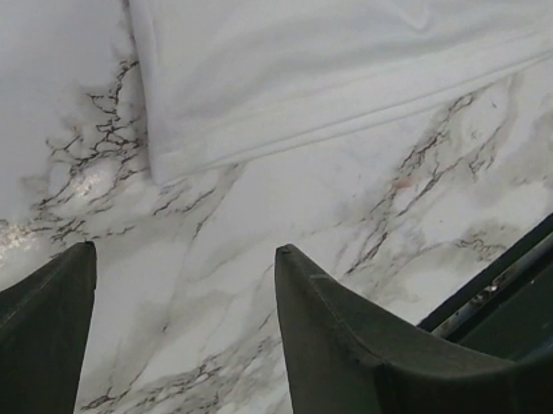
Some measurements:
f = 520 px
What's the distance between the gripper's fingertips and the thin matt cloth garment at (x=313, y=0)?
13.3 centimeters.

